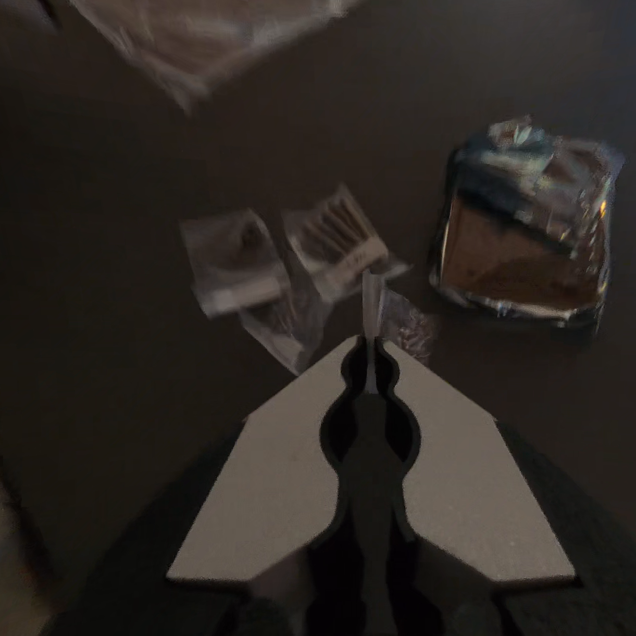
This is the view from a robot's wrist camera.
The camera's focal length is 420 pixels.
- Is the dark desk near (92, 211) less than 50 cm from the camera?
- Yep.
- Estimate depth: the spot at pixel (293, 534). In cm, please.
- 6.7 cm.
- Let me check the distance from the spot at pixel (513, 376) to the dark desk near (92, 211). In cm, please.
- 22.2 cm.
